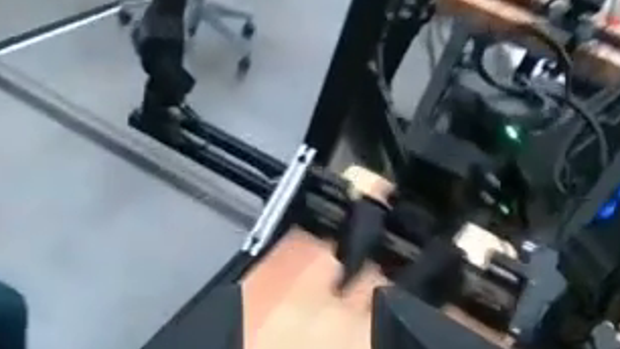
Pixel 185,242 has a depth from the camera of 2.00 m.
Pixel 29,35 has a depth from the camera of 2.75 m.
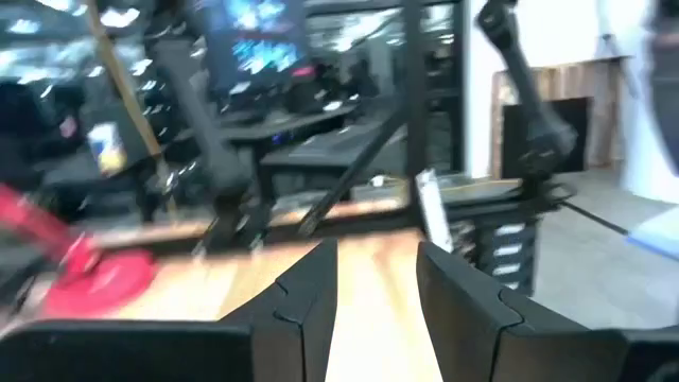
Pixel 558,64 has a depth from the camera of 3.07 m.
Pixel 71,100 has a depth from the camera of 2.40 m.
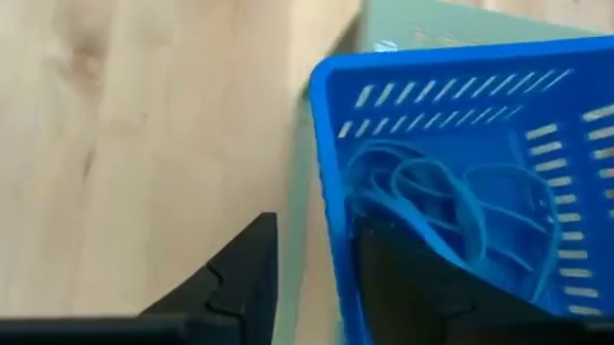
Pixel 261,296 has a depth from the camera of 0.07 m.
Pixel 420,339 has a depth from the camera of 0.07 m.
